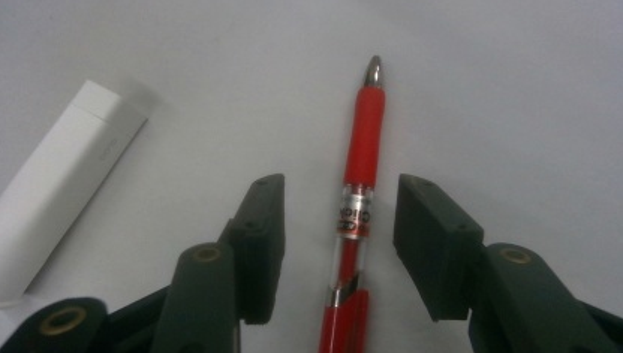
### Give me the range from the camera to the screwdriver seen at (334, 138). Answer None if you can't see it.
None

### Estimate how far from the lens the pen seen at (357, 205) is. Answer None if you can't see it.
11.4 centimetres

